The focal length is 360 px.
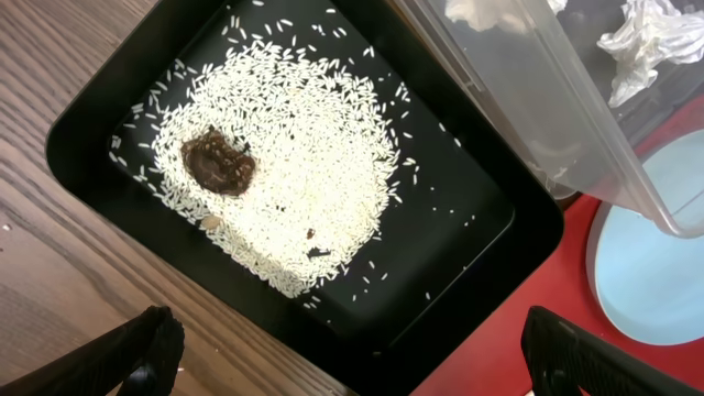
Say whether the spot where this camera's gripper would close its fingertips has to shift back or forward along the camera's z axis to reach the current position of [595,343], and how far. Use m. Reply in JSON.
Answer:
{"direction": "back", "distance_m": 0.025}

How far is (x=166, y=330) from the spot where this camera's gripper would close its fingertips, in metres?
0.05

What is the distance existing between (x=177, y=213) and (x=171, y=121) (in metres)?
0.06

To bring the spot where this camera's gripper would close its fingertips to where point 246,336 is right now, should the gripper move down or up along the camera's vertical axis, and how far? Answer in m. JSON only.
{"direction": "down", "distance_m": 0.068}

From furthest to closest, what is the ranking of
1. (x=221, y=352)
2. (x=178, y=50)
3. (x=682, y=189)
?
(x=682, y=189) > (x=221, y=352) > (x=178, y=50)

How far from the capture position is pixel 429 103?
0.24m

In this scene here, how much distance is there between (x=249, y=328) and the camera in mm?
264

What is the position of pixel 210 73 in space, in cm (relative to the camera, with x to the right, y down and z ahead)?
(-8.7, -7.7, 21.6)

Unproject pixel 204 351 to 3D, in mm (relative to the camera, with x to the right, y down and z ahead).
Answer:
(-110, 112, 262)

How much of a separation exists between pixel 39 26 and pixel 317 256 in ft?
0.69

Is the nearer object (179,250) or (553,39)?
(553,39)

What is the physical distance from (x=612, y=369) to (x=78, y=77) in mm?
273

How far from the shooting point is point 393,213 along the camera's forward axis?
0.843 ft

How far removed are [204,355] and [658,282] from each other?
15.15 inches

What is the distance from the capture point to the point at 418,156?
25.0cm

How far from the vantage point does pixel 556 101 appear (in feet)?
0.59

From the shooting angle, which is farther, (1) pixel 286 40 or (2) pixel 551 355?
(1) pixel 286 40

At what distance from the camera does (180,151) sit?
0.732ft

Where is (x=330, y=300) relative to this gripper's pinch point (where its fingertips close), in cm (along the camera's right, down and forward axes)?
(-1.6, 4.2, 17.1)

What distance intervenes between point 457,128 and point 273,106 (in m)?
0.12

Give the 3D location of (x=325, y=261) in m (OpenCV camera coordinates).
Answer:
(-0.020, 0.044, 0.256)

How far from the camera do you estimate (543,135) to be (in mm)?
232

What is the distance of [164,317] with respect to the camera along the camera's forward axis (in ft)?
0.29

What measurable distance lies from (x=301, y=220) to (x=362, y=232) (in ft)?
0.14

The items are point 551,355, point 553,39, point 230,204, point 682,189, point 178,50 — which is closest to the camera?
point 551,355

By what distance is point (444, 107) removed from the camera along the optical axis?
0.763ft

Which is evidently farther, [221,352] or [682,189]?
[682,189]
